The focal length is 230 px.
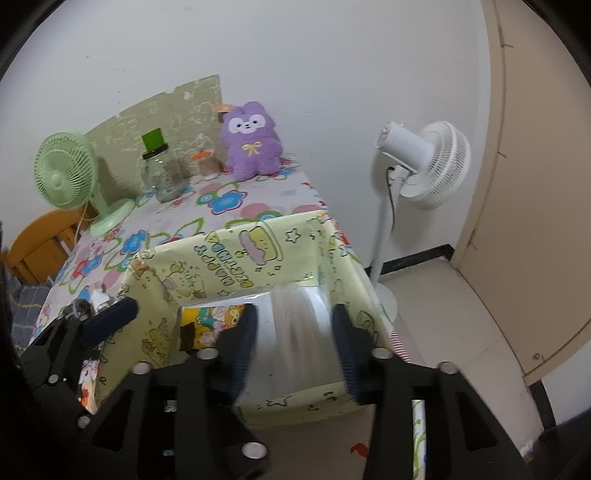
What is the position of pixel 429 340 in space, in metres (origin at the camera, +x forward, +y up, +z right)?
(0.848, -0.398, 0.620)

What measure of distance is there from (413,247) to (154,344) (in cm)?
116.7

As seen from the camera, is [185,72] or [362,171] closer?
[185,72]

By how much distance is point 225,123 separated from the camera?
498 mm

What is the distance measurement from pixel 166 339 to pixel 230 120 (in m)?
0.516

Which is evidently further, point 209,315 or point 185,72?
point 185,72

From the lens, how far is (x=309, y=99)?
544 mm

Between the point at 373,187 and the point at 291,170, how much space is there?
390 mm

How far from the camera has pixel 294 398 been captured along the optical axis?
0.092 m

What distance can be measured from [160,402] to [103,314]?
96mm

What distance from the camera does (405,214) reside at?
0.897m

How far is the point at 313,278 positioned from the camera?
243mm

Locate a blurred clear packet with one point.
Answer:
(299, 325)

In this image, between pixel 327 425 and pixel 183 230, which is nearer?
pixel 327 425

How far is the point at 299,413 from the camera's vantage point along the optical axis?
0.089 metres

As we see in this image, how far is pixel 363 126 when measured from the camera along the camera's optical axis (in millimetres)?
621

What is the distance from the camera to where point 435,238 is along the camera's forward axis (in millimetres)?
1050

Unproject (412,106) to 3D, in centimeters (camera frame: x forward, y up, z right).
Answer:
(58.2, 50.3, 40.8)
